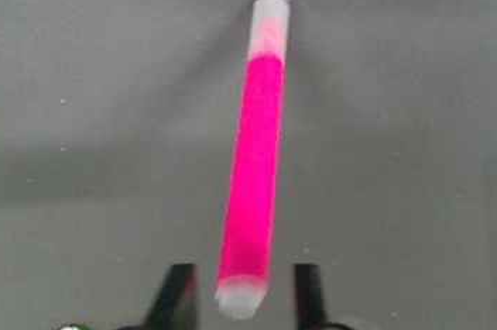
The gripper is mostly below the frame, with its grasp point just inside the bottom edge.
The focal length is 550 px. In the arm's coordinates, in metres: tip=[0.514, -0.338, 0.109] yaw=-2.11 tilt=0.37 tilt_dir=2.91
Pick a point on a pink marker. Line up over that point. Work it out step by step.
Pink marker: pixel (242, 284)
Where the gripper would land: (229, 134)
Gap right in the picture ≈ -0.001 m
Gap up in the picture ≈ 0.026 m, after correcting for the viewing angle (in raw pixels, the point is below the landing spot)
Picture right, in the arm's axes = (cos(yaw), sin(yaw)) = (cos(-2.11), sin(-2.11)) = (-0.513, -0.858)
Picture up, in the arm's axes = (-sin(yaw), cos(yaw)) = (0.858, -0.513)
Move = gap right × picture right + gap up × picture up = -0.001 × (-0.513, -0.858) + 0.026 × (0.858, -0.513) = (0.023, -0.012) m
New position = tip + move = (0.514, -0.338) + (0.023, -0.012) = (0.537, -0.350) m
Distance to move = √(0.023² + (-0.012)²) = 0.026 m
Lined up to begin with (within 0.02 m)? 0.026 ≥ 0.02, so no
